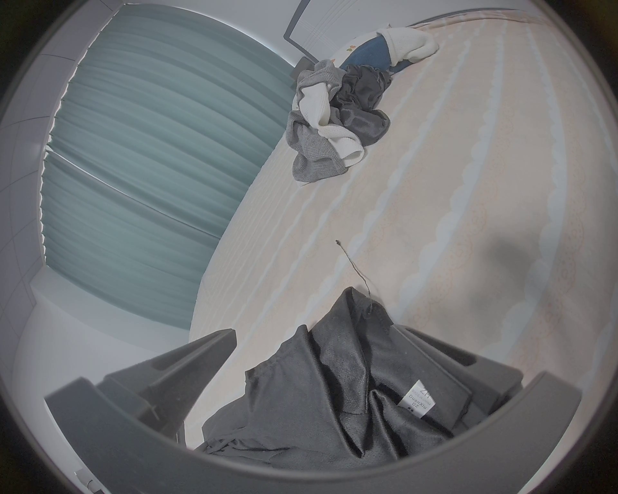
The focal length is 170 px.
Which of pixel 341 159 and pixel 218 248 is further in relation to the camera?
pixel 218 248

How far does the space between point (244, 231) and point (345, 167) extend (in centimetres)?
49.8

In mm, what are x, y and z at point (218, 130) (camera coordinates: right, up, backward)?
(-733, 950, -1088)

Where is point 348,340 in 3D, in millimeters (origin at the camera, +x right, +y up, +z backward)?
(32, -75, -122)

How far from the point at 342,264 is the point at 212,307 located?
61.8cm

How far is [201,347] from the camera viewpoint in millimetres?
61

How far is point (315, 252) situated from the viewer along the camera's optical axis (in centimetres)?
22.6

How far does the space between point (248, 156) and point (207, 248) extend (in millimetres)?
976

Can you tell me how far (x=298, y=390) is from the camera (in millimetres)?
136

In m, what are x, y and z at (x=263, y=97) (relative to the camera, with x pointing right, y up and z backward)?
(-0.376, 1.244, -1.071)

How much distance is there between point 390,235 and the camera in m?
0.148

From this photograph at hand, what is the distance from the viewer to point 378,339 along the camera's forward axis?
0.113m

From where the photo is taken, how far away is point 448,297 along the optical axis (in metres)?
0.092

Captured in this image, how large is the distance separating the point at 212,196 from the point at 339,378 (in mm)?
1607

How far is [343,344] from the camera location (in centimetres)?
12.4

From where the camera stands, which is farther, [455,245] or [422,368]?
[455,245]

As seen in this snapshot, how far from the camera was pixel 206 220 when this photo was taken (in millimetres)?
1412

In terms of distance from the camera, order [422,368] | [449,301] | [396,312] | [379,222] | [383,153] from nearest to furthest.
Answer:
[422,368] < [449,301] < [396,312] < [379,222] < [383,153]

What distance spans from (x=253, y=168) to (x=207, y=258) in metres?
1.017

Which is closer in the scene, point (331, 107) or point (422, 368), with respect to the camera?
point (422, 368)

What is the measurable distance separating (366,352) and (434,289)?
0.070m

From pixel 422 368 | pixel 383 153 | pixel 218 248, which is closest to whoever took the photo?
pixel 422 368

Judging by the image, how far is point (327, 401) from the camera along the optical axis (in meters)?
0.102
